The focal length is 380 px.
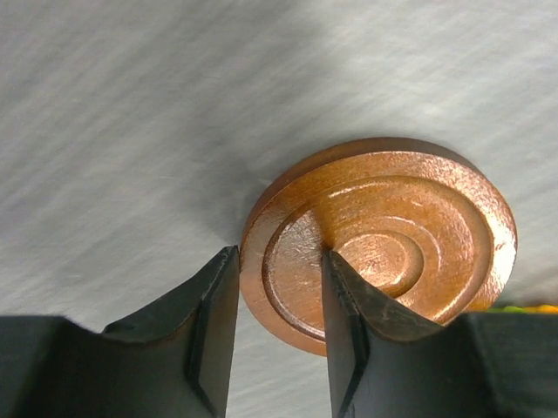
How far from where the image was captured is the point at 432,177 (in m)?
0.128

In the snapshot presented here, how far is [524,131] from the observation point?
0.128 meters

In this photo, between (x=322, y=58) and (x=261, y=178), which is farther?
(x=261, y=178)

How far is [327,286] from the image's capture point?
0.124 m

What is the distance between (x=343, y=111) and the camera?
12.5cm

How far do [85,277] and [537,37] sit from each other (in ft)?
0.633

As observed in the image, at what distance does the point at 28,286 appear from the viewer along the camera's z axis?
6.80 inches

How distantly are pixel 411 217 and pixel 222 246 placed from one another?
76 mm

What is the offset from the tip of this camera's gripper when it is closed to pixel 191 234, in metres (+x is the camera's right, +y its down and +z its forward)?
(-0.036, -0.008, 0.005)

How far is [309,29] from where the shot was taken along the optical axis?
0.112 meters

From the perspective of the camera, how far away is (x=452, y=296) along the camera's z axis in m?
0.158

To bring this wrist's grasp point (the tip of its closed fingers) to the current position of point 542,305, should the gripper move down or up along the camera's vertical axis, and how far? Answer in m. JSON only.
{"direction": "down", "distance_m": 0.027}

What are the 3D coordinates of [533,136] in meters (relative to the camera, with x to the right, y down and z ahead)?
(0.089, -0.025, 0.129)

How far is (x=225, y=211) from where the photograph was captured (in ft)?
0.486

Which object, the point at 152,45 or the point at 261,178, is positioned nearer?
the point at 152,45

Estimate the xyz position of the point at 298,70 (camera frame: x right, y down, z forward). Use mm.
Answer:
(6, -44, 118)

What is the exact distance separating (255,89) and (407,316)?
0.083 metres

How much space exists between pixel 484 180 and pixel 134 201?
12.9cm

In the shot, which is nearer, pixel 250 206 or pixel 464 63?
pixel 464 63

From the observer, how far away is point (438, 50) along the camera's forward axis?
0.376 ft

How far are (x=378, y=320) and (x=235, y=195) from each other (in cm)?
8.2

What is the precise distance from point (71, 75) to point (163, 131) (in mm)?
33

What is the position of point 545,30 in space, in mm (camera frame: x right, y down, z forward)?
(80, -53, 111)

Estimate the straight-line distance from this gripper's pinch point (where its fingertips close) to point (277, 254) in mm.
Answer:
4

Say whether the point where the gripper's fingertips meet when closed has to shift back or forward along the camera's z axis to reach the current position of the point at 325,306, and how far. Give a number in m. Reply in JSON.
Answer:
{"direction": "back", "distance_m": 0.023}
